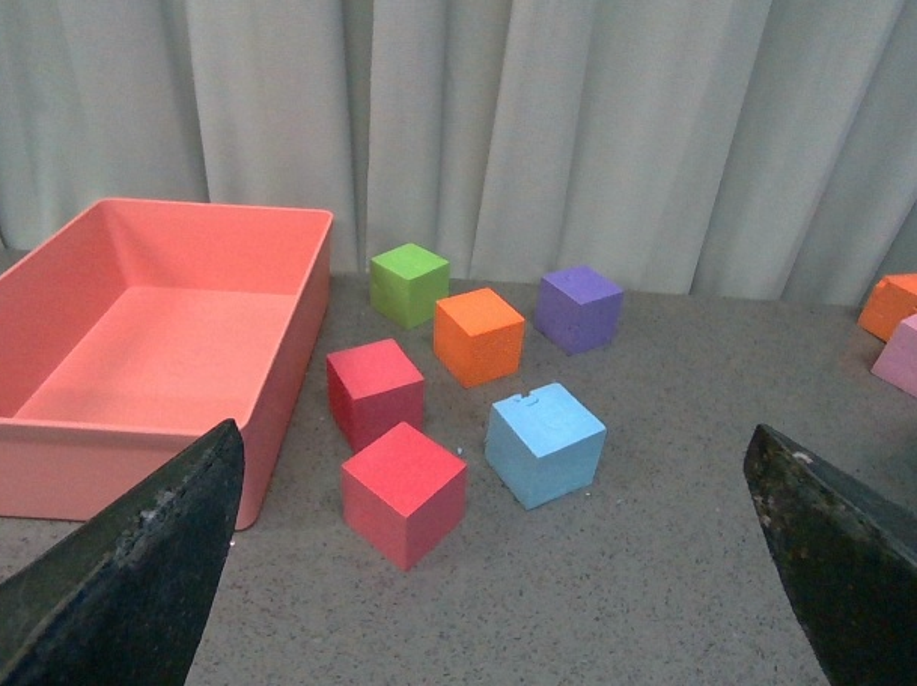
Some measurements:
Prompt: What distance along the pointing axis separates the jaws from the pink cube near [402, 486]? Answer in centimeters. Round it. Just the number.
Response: 20

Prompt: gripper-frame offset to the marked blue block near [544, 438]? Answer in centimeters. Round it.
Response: right by 7; down by 20; forward by 25

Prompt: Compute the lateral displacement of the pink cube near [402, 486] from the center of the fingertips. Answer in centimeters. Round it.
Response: left by 3

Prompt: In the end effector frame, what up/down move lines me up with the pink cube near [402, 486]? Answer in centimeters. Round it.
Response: down by 20

